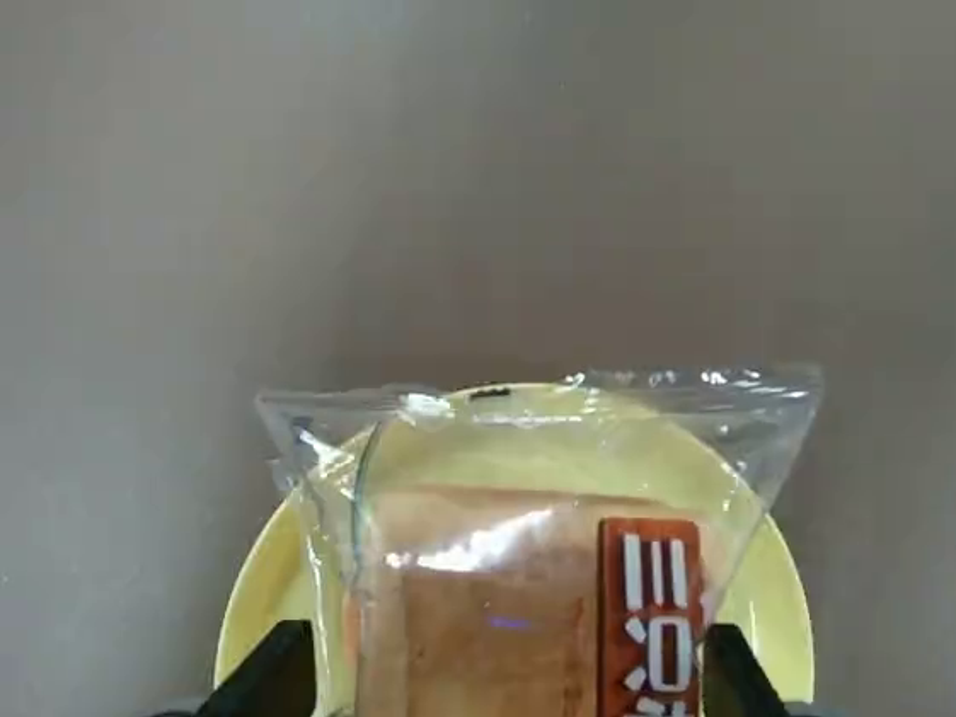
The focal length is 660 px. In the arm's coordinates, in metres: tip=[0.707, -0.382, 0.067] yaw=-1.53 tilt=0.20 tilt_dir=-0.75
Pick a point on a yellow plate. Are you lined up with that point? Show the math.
Yellow plate: at (275, 586)
Spot straight below the gripper: (513, 632)
Offset right in the picture ≈ -0.069 m
Offset up in the picture ≈ 0.000 m
Picture right, in the arm's axes = (cos(yaw), sin(yaw)) = (cos(-1.53), sin(-1.53)) = (0.041, -0.999)
Picture up, in the arm's axes = (-sin(yaw), cos(yaw)) = (0.999, 0.041)
Move = offset right * picture right + offset up * picture up = -0.069 * (0.041, -0.999) + 0.000 * (0.999, 0.041) = (-0.003, 0.069) m
New position = tip + move = (0.707, -0.382) + (-0.003, 0.069) = (0.704, -0.313) m
Length of the move = sqrt((-0.003)^2 + 0.069^2) = 0.069 m
Lined up (within 0.02 m)? 0.069 >= 0.02, so no
